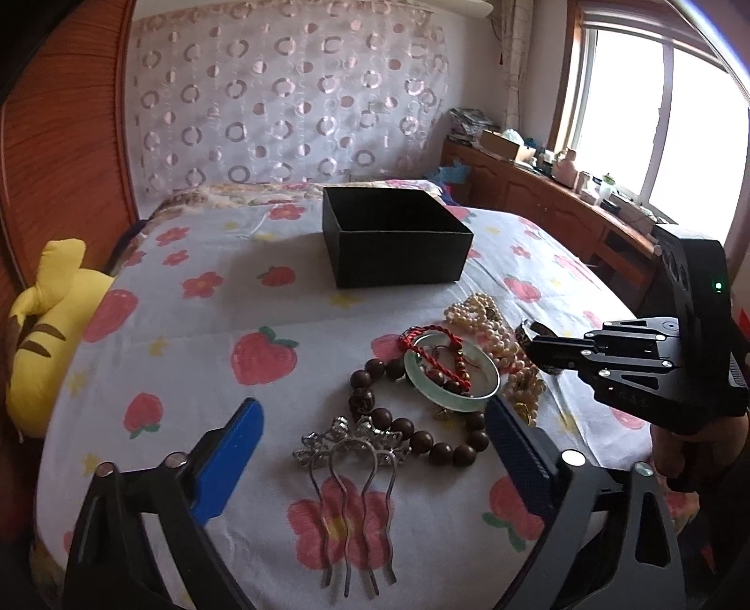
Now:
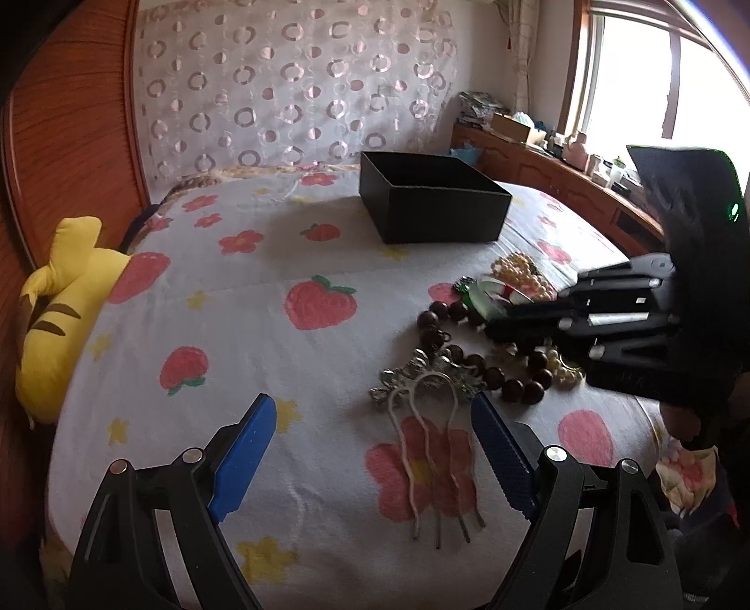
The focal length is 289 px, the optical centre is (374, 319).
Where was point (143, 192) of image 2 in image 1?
[132, 207]
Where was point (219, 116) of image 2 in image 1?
[210, 130]
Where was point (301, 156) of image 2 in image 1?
[290, 173]
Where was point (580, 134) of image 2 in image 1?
[570, 151]
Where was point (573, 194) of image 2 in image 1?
[560, 213]
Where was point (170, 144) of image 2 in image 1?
[161, 156]
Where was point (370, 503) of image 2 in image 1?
[289, 550]
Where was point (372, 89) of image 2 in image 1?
[362, 106]
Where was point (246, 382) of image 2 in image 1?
[192, 432]
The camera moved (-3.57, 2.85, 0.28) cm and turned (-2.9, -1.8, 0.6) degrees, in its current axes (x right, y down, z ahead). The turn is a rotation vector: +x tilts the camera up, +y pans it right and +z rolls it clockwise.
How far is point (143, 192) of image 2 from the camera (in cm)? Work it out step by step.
Match in image 1: (132, 207)
Lens distortion: too large to triangulate
Depth: about 84.8 cm
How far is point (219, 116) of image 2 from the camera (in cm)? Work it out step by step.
Match in image 1: (210, 130)
Lens distortion: too large to triangulate
Depth: about 137.4 cm
